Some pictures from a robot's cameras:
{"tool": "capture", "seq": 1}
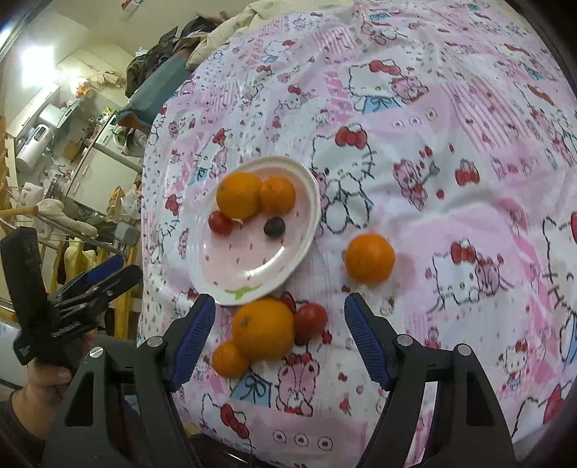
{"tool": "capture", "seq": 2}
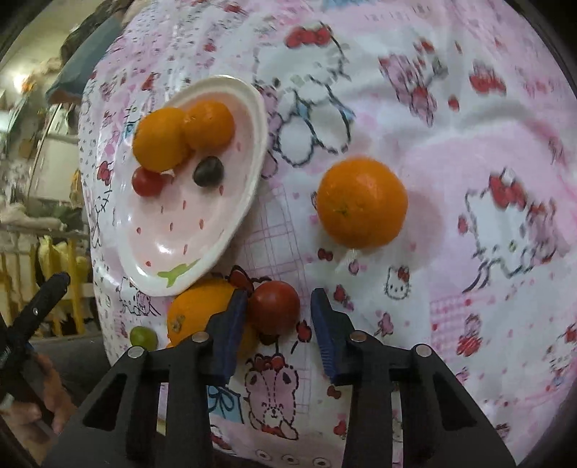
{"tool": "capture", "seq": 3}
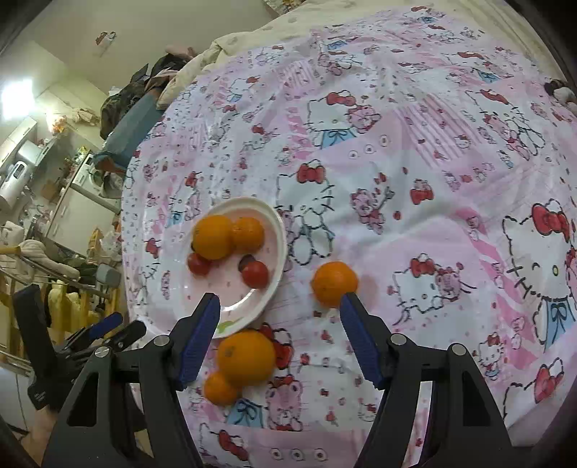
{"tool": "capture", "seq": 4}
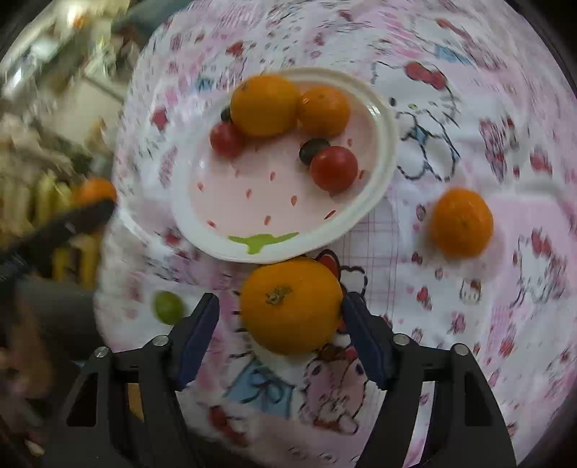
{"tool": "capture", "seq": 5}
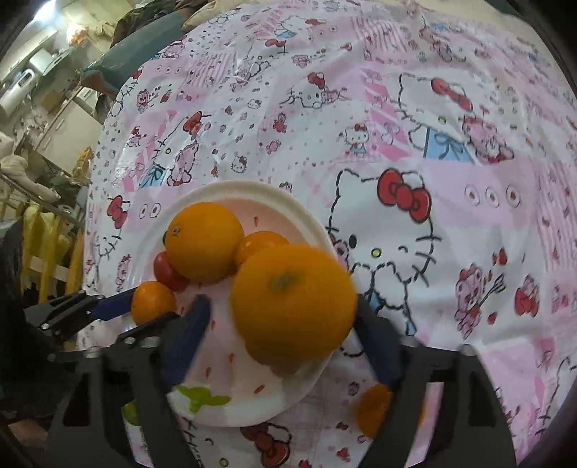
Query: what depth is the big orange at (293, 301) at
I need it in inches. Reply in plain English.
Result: Depth: 3.3 in.
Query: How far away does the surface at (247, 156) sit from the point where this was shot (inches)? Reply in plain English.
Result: Roughly 7.9 in.
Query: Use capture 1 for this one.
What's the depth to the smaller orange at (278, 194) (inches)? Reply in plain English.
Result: That's 9.5 in.
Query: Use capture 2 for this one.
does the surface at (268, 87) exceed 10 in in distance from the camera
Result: No
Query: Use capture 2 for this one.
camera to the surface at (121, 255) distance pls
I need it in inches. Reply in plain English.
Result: I'd say 7.1 in.
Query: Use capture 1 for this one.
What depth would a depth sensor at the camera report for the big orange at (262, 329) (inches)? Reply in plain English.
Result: It's 7.0 in away.
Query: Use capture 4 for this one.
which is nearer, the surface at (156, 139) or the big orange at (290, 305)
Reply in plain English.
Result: The big orange at (290, 305), I think.
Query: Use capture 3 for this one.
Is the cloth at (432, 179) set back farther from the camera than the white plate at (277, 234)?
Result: No
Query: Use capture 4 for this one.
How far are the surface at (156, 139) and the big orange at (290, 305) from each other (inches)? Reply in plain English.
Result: It comes to 10.6 in.
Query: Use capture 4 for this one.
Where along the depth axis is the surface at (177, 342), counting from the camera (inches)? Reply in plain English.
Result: It's 2.9 in away.
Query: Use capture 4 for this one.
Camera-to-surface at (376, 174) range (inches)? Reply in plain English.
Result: Depth: 5.0 in.
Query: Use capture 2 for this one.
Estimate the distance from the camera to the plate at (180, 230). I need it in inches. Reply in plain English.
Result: Somewhere near 7.0 in.
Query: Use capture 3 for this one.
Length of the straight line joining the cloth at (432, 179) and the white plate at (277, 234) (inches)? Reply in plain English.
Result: 7.3 in
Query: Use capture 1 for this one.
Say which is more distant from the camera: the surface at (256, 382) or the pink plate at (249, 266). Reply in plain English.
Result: The farther one is the pink plate at (249, 266).
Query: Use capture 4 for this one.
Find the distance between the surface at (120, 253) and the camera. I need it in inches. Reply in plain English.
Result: 8.6 in, roughly.
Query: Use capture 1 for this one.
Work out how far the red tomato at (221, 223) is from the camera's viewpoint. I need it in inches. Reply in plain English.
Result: Maybe 11.3 in.
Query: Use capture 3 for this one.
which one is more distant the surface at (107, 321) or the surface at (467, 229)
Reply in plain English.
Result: The surface at (107, 321) is further away.
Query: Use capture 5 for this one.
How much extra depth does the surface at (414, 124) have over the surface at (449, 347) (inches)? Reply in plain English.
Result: Depth difference is 2.0 in.
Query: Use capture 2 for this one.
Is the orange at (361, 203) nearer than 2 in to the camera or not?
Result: No
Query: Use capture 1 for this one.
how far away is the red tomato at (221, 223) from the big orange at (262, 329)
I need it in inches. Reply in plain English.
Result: It comes to 6.3 in.
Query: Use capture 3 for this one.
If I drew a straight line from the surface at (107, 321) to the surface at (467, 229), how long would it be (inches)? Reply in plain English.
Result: About 16.8 in.
